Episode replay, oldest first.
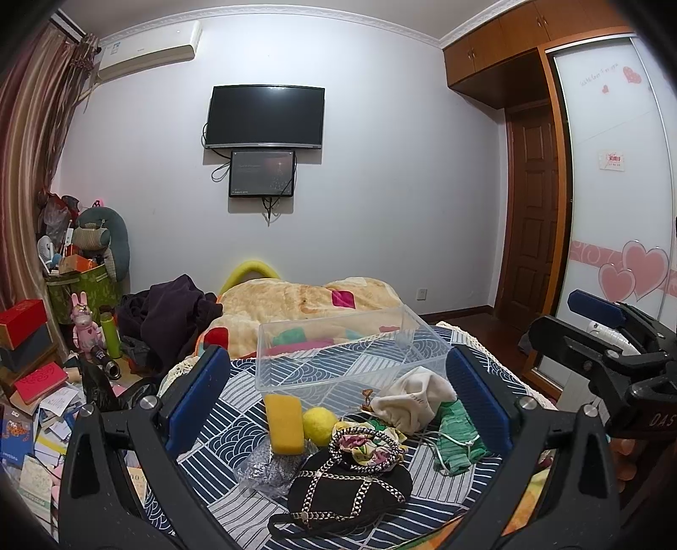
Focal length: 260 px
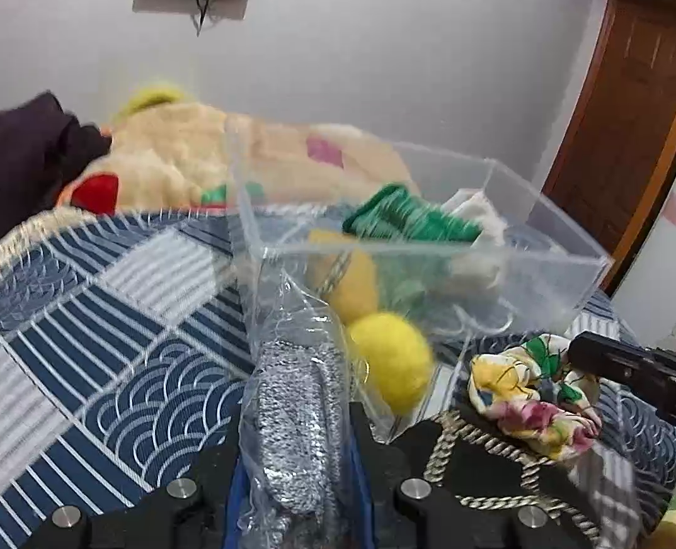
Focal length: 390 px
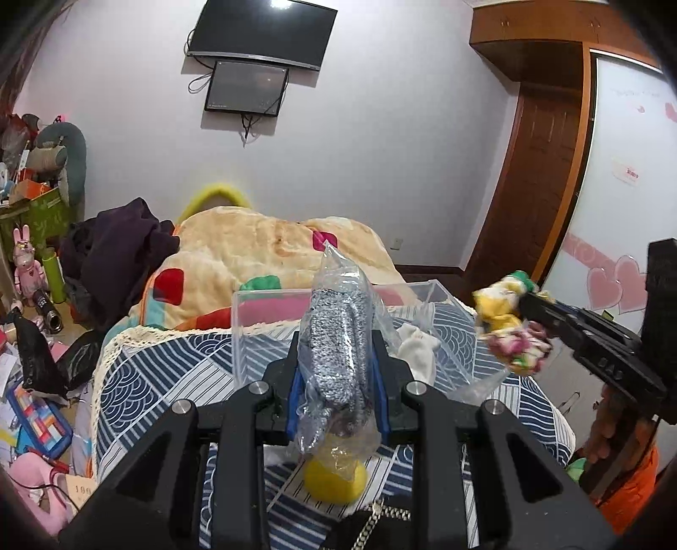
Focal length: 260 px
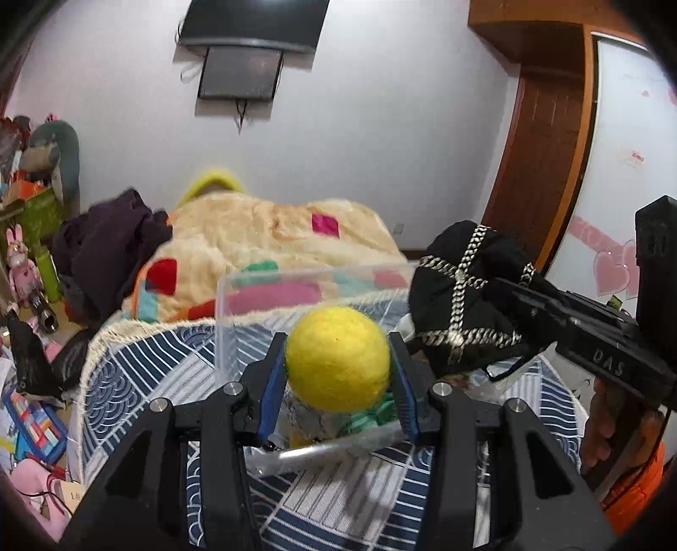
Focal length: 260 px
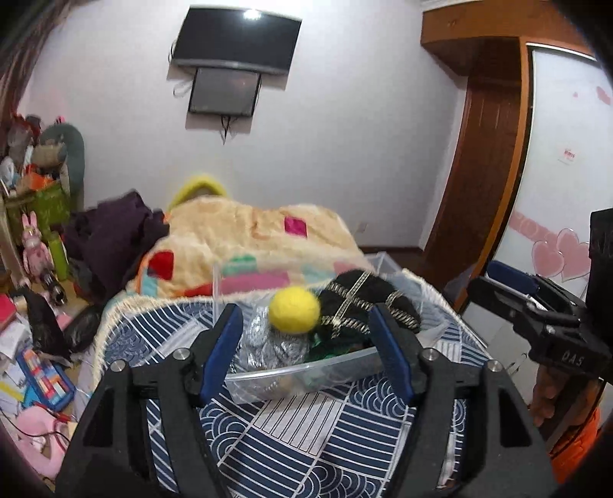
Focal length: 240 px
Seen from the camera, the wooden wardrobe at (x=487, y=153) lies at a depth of 1.540 m.
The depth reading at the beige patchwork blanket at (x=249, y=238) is 0.712 m.
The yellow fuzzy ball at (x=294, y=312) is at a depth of 0.204 m.
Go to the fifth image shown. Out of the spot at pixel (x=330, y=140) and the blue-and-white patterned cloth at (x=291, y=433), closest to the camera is the blue-and-white patterned cloth at (x=291, y=433).
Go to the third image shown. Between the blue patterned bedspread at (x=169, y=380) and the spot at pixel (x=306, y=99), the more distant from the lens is the spot at pixel (x=306, y=99).
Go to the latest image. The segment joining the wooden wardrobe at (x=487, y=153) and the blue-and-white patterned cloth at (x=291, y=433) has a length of 2.375 m.
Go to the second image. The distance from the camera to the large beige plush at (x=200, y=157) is 0.646 m.
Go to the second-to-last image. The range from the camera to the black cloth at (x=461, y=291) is 0.132 m.
